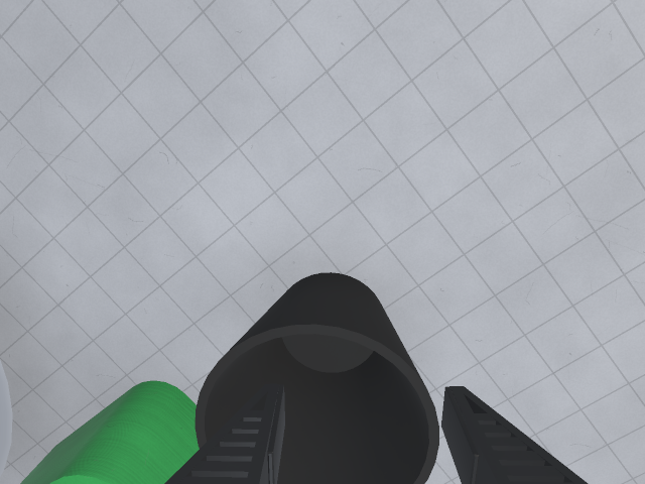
**Of the spot at pixel column 117, row 385 and the spot at pixel column 609, row 58, which lies nearer to the camera?**
spot at pixel column 609, row 58

**For this image, determine the depth of the cup at column 331, row 387. Measure in metres. Round it. Digits only.**
0.20

**In this photo, does the spot at pixel column 278, row 5 lie less than 0.34 m from the point the shot was taken from?**
Yes

**the depth at the spot at pixel column 220, row 222? Measure in metres. Round it. Digits only.**
0.19

**How far away from the viewer does the spot at pixel column 594, row 51 sit? Measure in metres. Round it. Digits only.**
0.16

**What depth does the camera see the spot at pixel column 22, row 353 at? Measure in metres. Round it. Digits only.**
0.22

**Depth of the spot at pixel column 344, row 3 from the viewer? Measure in metres. Round it. Digits only.**
0.17

**If I drew a straight line from the spot at pixel column 117, row 385 to the spot at pixel column 220, row 222, how long would it be? Measure in metres. Round it. Digits only.**
0.11

